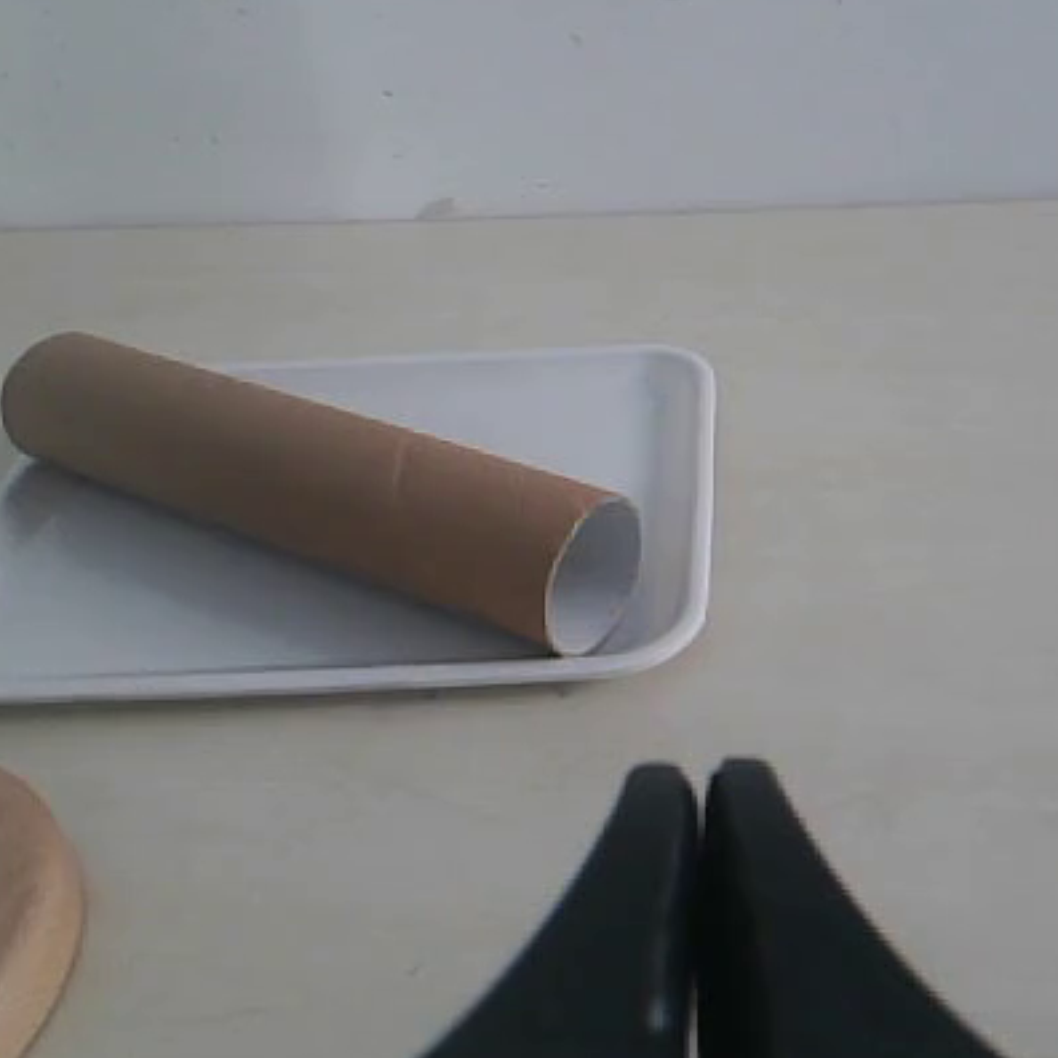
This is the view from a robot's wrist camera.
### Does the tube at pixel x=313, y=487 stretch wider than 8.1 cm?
no

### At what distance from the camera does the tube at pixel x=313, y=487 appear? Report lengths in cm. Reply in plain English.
The depth of the tube at pixel x=313, y=487 is 41.3 cm.

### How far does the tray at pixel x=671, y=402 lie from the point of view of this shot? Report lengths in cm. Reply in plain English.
The z-distance from the camera to the tray at pixel x=671, y=402 is 51.6 cm.

